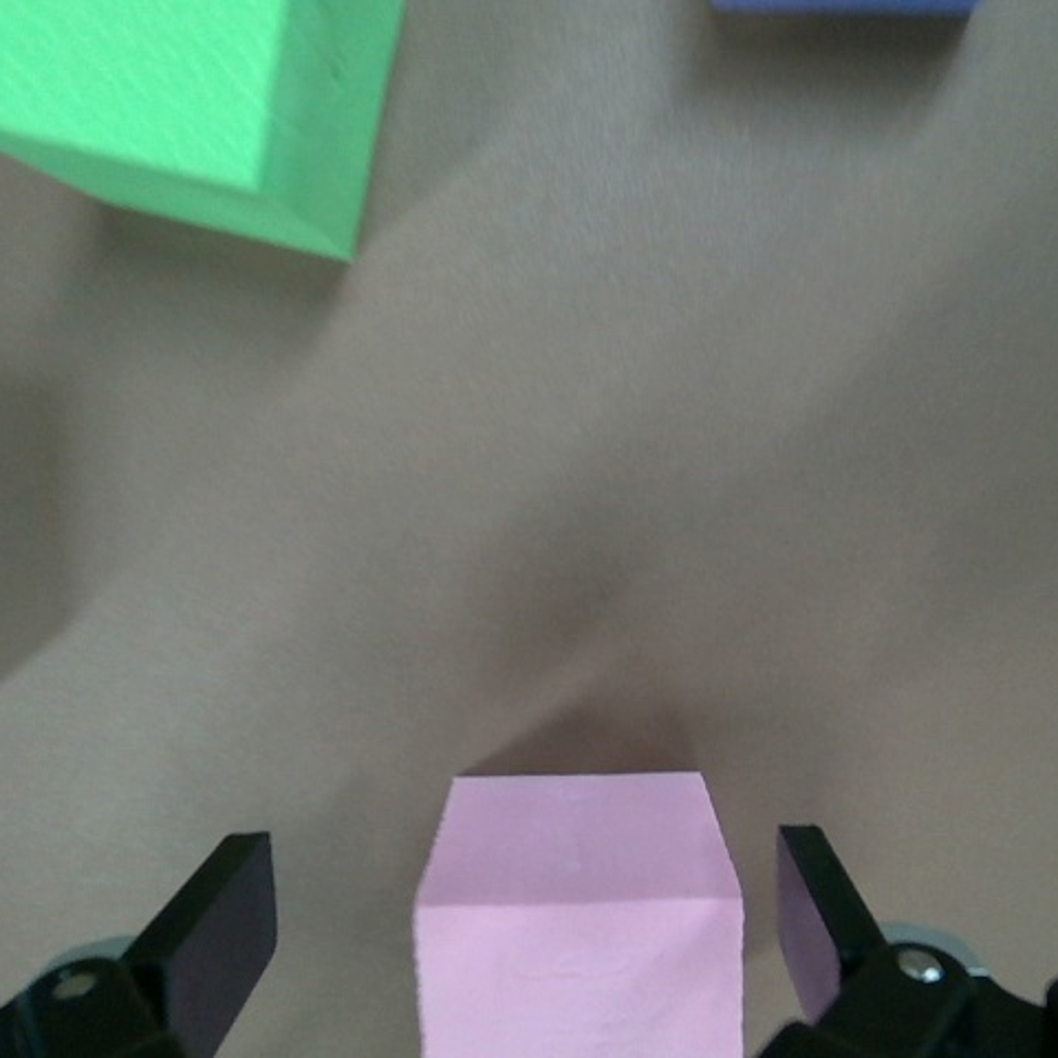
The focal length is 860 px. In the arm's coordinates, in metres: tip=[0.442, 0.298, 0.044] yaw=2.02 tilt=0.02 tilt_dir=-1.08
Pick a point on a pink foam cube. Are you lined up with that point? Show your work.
Pink foam cube: at (576, 918)
Where the gripper would land: (542, 748)
Gap right in the picture ≈ 0.010 m
Gap up in the picture ≈ -0.011 m
Picture right, in the arm's axes = (cos(yaw), sin(yaw)) = (cos(2.02), sin(2.02)) = (-0.434, 0.901)
Picture up, in the arm's axes = (-sin(yaw), cos(yaw)) = (-0.901, -0.434)
Move = gap right * picture right + gap up * picture up = 0.010 * (-0.434, 0.901) + (-0.011) * (-0.901, -0.434) = (0.006, 0.014) m
Target = tip + move = (0.442, 0.298) + (0.006, 0.014) = (0.448, 0.312) m
Length of the move = sqrt(0.006^2 + 0.014^2) = 0.015 m
Lined up (within 0.02 m)? 0.015 < 0.02, so yes
